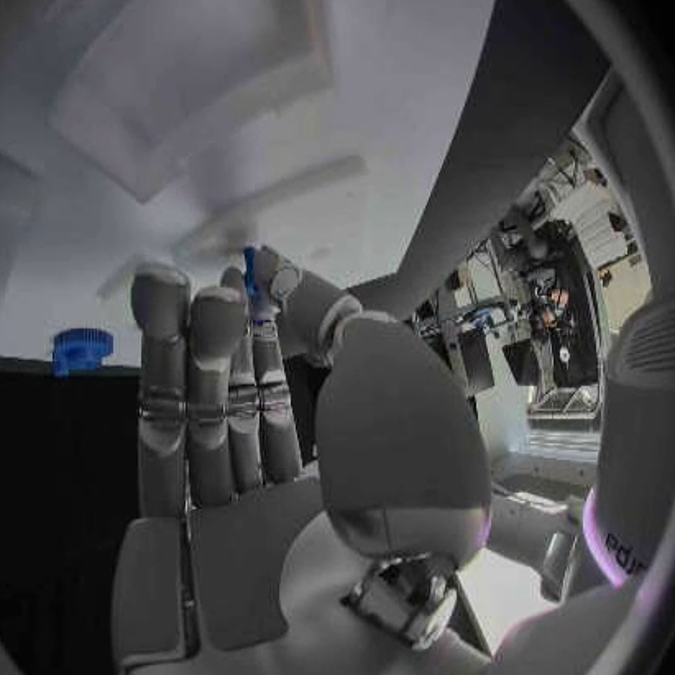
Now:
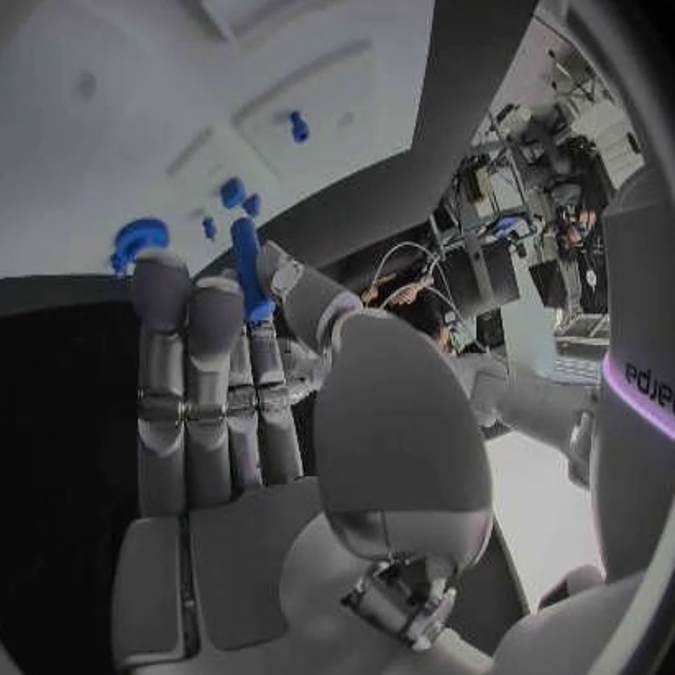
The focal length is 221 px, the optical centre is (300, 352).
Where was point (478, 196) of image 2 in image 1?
[457, 286]
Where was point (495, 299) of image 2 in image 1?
[469, 388]
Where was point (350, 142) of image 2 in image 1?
[327, 269]
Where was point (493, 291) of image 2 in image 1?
[468, 379]
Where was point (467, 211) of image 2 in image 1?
[446, 299]
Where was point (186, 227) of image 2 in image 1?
[130, 337]
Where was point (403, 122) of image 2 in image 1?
[393, 249]
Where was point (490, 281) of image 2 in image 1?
[465, 369]
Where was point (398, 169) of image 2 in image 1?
[381, 287]
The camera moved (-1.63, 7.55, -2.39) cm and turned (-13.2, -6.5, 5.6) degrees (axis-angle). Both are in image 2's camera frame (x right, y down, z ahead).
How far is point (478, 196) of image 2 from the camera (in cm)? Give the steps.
Same point in image 1: (457, 286)
Lens distortion: too large to triangulate
Depth by eye ≈ 93.1 cm
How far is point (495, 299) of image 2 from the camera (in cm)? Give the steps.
Same point in image 1: (469, 388)
Lens distortion: too large to triangulate
Depth by eye ≈ 99.5 cm
